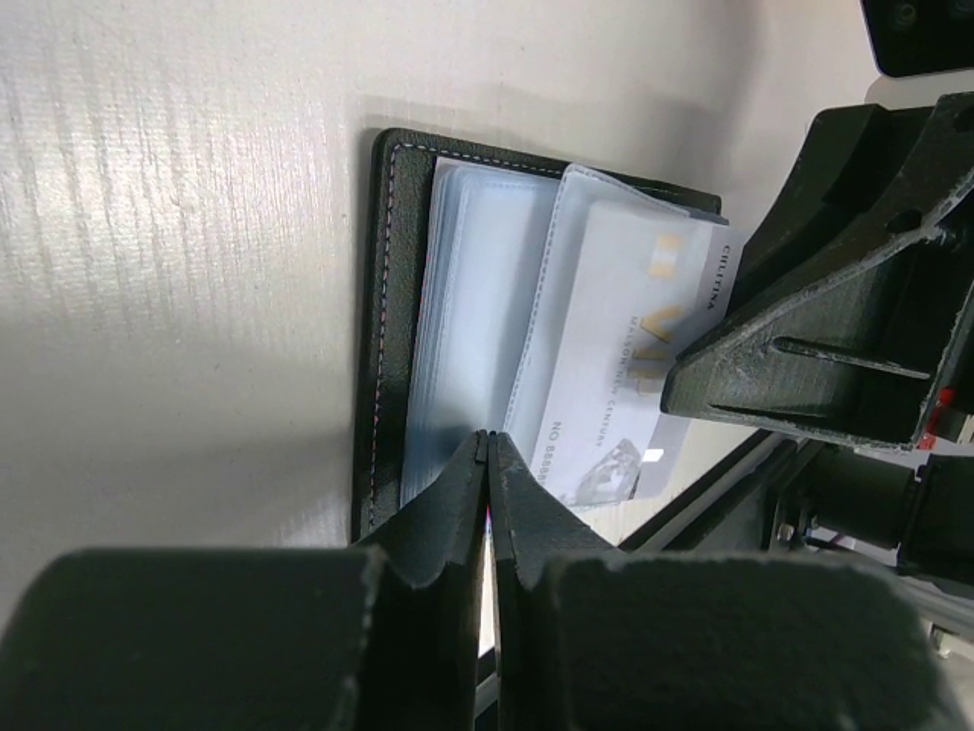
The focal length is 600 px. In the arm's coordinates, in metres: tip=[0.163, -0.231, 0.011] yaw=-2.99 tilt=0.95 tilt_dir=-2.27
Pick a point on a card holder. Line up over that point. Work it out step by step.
Card holder: pixel (404, 153)
Going straight down, the gripper lands at: (455, 432)
Gap right in the image ~ -0.017 m
Gap up in the image ~ 0.068 m
Image right, in the arm's axes = (cos(yaw), sin(yaw)) = (cos(-2.99), sin(-2.99)) = (-0.989, -0.151)
Image up, in the arm's axes = (-sin(yaw), cos(yaw)) = (0.151, -0.989)
Move = gap right * image right + gap up * image up = -0.017 * (-0.989, -0.151) + 0.068 * (0.151, -0.989) = (0.027, -0.065) m
Goal = tip + move = (0.163, -0.231) + (0.027, -0.065) = (0.190, -0.296) m
Distance to move = sqrt(0.027**2 + (-0.065)**2) = 0.070 m
Lined up before the move (within 0.02 m)? 0.070 >= 0.02, so no
